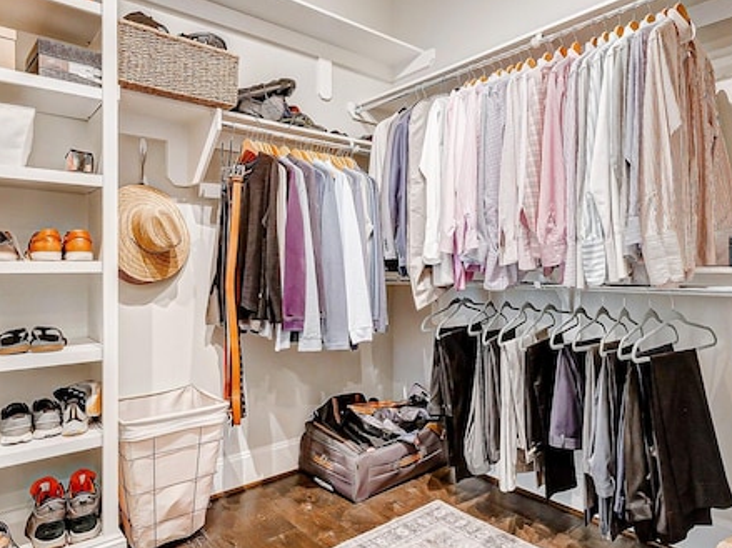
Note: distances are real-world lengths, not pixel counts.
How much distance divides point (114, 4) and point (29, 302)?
3.52 ft

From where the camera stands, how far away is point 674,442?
1.58 metres

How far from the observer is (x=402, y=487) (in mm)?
2377

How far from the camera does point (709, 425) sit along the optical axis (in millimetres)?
1615

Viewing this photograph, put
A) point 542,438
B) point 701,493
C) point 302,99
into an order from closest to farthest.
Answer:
point 701,493 < point 542,438 < point 302,99

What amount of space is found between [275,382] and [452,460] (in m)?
0.93

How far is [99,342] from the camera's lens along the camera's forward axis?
1.71m

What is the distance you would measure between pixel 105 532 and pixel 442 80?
2.21 meters

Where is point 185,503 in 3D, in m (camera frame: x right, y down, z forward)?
(-0.67, 0.85, 1.88)

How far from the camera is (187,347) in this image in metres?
2.22

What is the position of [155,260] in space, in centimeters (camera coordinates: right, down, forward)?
(-87, -6, 207)

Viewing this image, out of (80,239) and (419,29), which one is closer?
(80,239)

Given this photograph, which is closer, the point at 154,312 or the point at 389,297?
the point at 154,312

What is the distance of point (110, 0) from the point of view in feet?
5.39

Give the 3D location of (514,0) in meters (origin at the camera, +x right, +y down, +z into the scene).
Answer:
(0.72, -1.33, 2.45)

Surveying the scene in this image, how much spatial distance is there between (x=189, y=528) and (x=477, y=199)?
164 centimetres

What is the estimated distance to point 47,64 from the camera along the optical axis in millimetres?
1582

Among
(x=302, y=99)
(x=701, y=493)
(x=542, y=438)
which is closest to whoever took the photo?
(x=701, y=493)

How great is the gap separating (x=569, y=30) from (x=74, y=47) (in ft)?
5.57

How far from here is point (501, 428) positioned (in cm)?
203

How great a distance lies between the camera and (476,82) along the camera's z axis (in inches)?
82.2

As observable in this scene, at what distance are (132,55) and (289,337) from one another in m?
1.18

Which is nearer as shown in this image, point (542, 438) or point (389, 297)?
point (542, 438)
